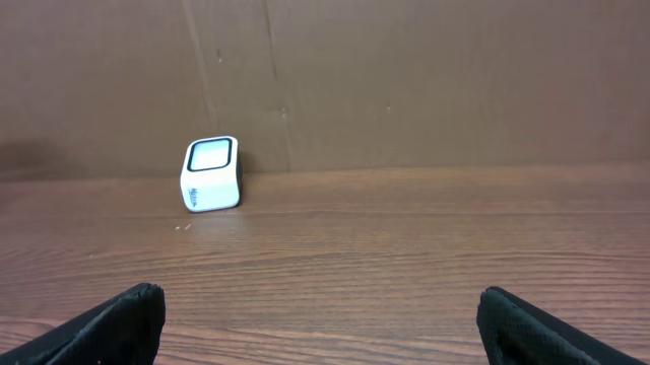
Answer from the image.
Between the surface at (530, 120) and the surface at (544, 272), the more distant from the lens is the surface at (530, 120).
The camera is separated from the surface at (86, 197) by 65 cm.
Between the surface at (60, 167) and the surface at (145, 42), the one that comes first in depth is the surface at (145, 42).
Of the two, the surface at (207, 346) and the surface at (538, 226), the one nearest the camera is the surface at (207, 346).
